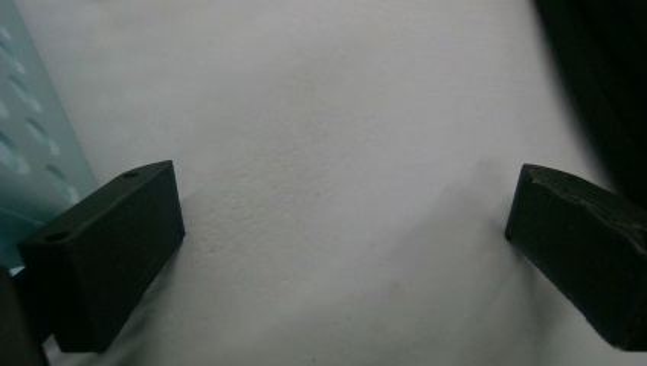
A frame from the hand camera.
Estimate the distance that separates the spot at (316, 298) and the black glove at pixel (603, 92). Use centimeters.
Straight line: 12.3 cm.
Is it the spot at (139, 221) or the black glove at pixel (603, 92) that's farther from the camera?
The black glove at pixel (603, 92) is further away.
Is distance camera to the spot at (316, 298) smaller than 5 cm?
No.
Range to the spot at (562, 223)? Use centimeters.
Roughly 6.9 cm.
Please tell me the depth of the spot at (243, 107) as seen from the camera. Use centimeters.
Around 11.3 cm.
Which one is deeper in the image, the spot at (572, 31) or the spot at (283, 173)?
The spot at (572, 31) is the more distant one.
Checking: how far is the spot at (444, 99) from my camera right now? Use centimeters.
The spot at (444, 99) sits about 11.7 cm away.
